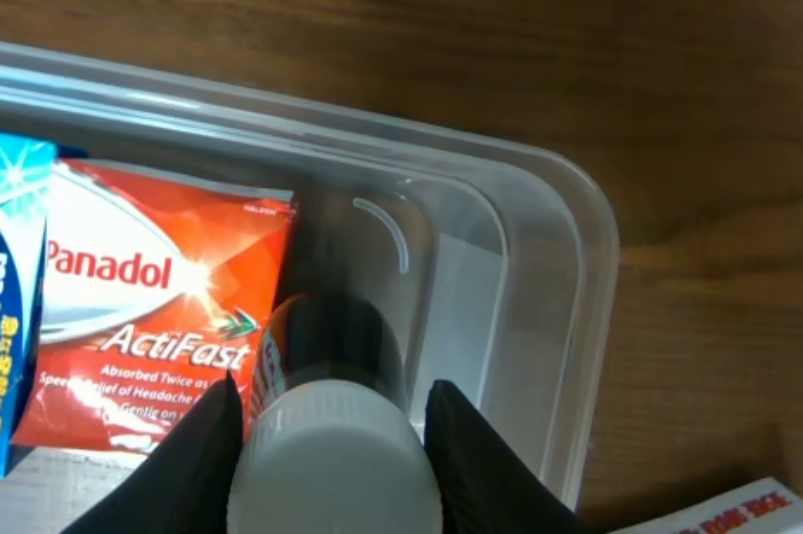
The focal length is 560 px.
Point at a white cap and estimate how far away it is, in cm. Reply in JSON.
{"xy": [334, 472], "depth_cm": 7.2}
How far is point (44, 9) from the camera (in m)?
0.190
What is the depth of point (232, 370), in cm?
16.0
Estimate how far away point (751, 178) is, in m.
0.207
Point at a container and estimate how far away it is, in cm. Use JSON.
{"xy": [457, 223], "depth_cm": 20.2}
